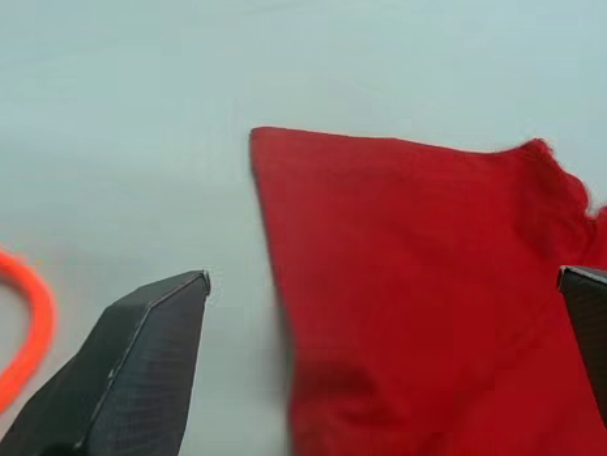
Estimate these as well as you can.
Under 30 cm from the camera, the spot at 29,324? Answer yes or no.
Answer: yes
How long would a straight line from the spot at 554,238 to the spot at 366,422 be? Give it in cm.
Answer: approx. 10.1 cm
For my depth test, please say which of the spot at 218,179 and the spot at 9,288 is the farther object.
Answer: the spot at 218,179
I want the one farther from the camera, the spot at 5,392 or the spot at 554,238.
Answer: the spot at 554,238
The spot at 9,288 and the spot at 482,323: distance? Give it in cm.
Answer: approx. 12.5 cm
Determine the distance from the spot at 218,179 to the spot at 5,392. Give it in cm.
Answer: approx. 8.3 cm
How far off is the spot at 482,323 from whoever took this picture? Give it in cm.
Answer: approx. 14.5 cm
